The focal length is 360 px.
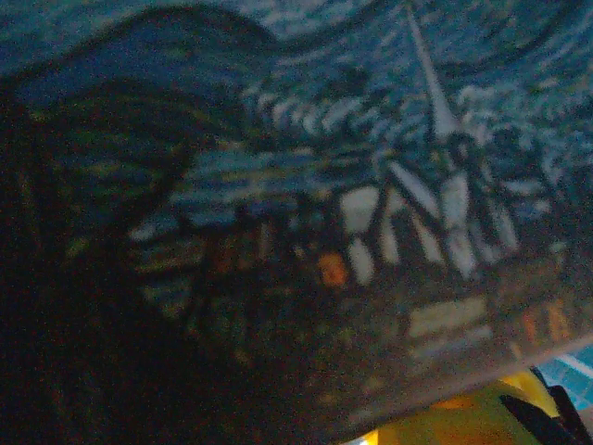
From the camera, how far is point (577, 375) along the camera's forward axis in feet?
1.817

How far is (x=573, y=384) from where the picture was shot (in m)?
0.546
